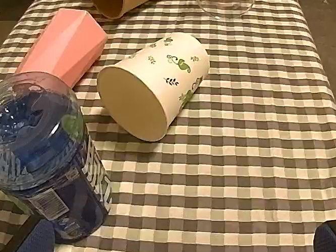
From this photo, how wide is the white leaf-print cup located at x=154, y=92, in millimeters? 58 millimeters
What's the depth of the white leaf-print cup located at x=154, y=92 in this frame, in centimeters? 21.5 centimeters
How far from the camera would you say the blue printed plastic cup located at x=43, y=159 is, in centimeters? 14.5 centimeters
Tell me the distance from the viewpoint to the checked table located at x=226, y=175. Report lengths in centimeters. 24.3 centimeters
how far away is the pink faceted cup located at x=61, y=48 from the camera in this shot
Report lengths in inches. 10.4 inches
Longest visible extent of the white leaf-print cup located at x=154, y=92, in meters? 0.096 meters
